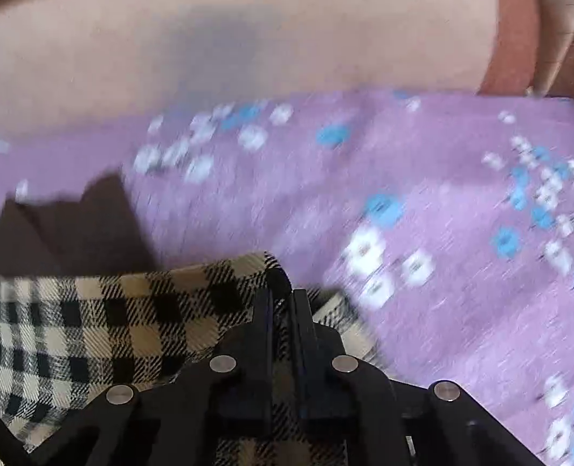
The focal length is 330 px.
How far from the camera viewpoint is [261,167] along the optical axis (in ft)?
0.778

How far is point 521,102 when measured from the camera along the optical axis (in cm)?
28.9

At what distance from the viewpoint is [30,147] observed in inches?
10.65

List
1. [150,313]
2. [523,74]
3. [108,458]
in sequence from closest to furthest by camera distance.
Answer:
1. [108,458]
2. [150,313]
3. [523,74]

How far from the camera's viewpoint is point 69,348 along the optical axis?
143 mm

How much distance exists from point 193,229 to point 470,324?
0.186 meters

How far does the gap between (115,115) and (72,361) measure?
0.256 meters

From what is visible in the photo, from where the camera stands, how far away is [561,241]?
0.651ft

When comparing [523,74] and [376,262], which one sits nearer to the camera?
[376,262]

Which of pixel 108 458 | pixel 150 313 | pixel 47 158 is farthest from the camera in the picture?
pixel 47 158

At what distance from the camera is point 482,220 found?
208mm

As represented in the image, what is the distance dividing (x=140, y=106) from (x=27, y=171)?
13.6 centimetres

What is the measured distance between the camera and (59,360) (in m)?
0.140

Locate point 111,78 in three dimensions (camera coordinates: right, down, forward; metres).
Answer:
(-0.175, -0.151, 0.271)

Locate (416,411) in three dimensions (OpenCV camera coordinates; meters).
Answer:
(0.030, 0.042, 0.065)

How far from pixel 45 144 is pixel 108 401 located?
32.7cm

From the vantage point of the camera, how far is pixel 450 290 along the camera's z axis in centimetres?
18.5

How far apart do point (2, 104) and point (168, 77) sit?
22.5 centimetres

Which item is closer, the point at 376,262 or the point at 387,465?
the point at 387,465

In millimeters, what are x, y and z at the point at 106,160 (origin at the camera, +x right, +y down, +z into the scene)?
(-157, -61, 253)

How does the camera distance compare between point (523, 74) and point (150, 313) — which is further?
point (523, 74)

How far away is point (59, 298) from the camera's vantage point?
152 millimetres

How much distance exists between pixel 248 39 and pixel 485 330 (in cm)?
29.6
